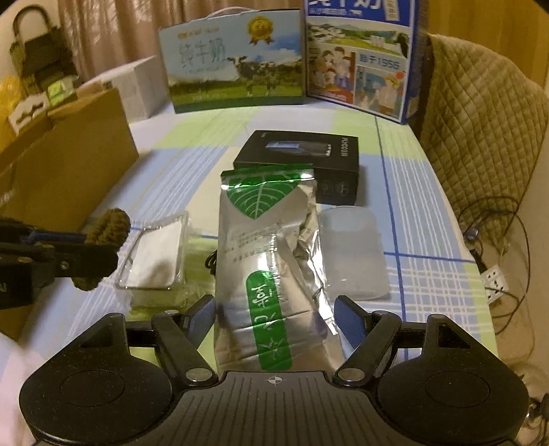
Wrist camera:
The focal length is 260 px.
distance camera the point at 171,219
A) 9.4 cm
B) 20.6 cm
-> B
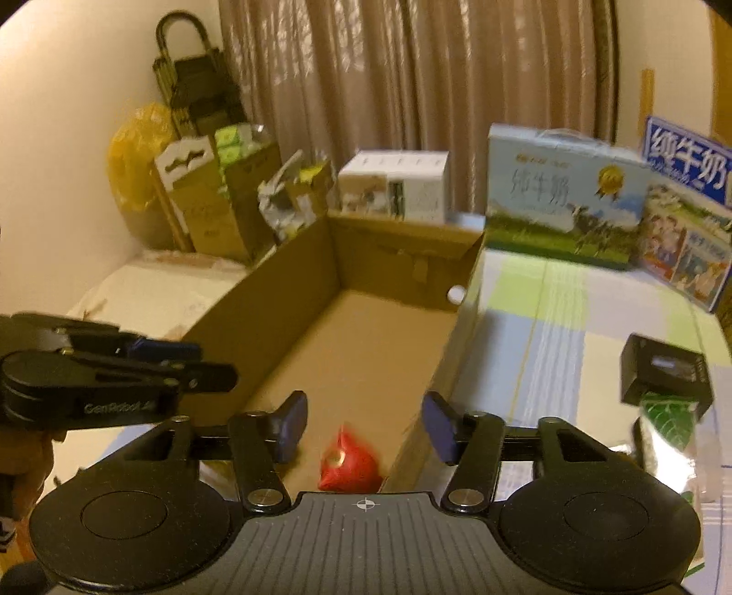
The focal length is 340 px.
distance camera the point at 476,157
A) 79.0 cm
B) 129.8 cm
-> B
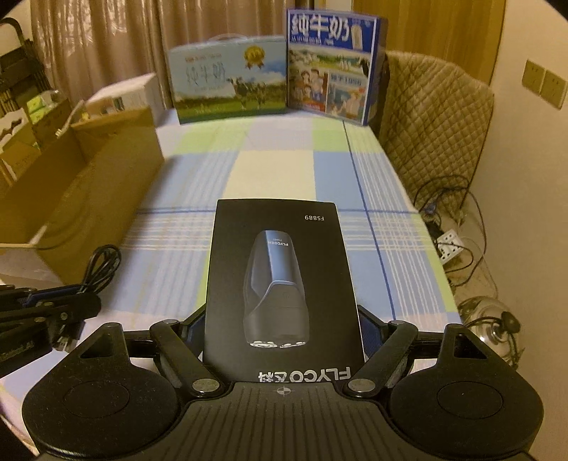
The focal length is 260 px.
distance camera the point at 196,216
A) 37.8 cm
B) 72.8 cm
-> A
